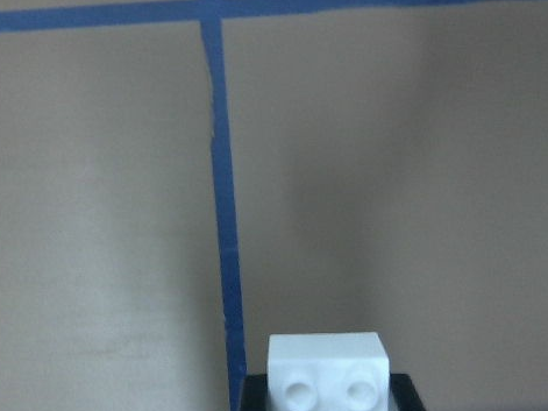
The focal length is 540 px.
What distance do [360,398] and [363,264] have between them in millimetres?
137

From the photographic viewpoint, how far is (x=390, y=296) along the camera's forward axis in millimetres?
274

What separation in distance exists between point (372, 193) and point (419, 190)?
0.076 feet

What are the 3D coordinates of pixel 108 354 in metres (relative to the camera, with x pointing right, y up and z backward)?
(-0.085, -0.077, -0.278)

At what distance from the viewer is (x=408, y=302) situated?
274 millimetres

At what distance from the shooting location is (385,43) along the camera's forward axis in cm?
25.8

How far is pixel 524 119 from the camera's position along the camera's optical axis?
26.3 centimetres

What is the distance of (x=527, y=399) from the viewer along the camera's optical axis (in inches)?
11.08

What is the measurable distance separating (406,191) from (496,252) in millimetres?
56

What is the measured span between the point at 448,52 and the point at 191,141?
131 mm

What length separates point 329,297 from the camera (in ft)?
0.899

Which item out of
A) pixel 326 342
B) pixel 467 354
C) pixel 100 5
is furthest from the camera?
pixel 467 354

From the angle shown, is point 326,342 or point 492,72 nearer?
point 326,342

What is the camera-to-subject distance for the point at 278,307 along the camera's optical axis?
0.275 meters

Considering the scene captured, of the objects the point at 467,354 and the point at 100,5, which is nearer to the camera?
the point at 100,5

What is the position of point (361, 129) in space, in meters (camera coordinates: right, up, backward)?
(0.043, 0.037, -0.263)

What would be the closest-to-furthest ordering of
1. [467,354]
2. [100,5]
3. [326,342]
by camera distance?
[326,342]
[100,5]
[467,354]

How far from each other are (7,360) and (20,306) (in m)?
0.030

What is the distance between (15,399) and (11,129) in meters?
0.139

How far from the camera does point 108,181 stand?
26.6cm

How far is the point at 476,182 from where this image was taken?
0.875 ft

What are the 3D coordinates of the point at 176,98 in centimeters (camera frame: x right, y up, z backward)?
(-4.7, 5.1, -26.1)
